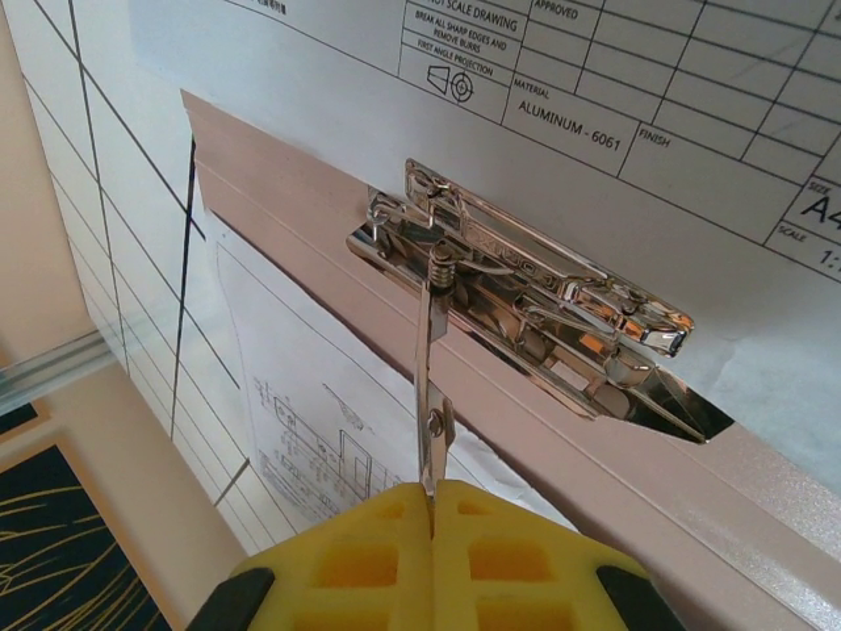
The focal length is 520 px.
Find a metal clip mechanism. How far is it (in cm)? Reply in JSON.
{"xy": [576, 327], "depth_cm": 11.3}
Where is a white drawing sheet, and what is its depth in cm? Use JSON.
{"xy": [334, 439], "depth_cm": 24.6}
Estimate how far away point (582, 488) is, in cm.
13.5
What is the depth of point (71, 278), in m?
0.583
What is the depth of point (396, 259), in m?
0.147
